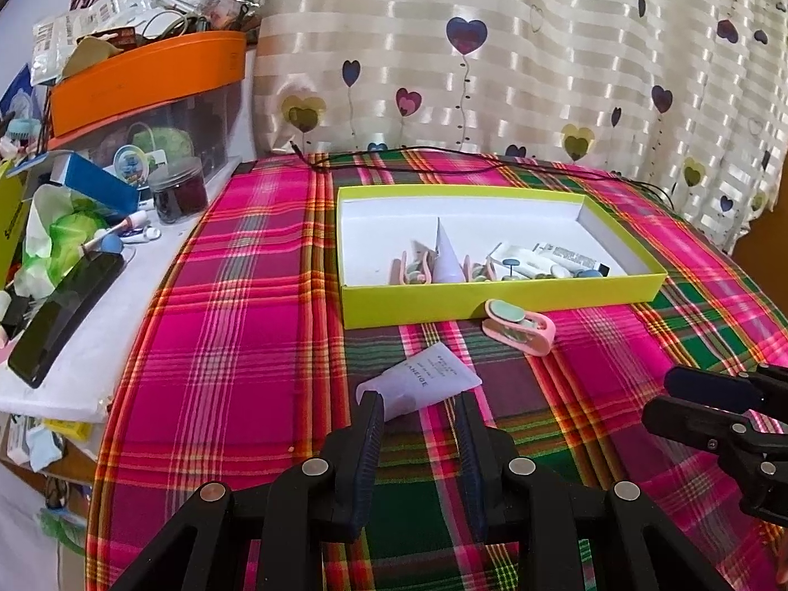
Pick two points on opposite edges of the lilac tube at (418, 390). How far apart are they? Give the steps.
Real span ≈ 2.8 cm
Edges: (405, 359), (426, 407)
Span in pixels = √((426 - 405)² + (407 - 359)²) = 52 px
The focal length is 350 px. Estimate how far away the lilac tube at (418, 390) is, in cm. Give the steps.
Distance = focal length × real span / span in pixels = 350 × 2.8 / 52 = 18.8 cm
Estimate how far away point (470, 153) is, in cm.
55.4
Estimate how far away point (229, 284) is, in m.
0.243
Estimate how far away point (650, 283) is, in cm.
25.9
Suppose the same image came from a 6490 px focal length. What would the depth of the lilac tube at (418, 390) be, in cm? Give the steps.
Distance = focal length × real span / span in pixels = 6490 × 2.8 / 52 = 349.5 cm
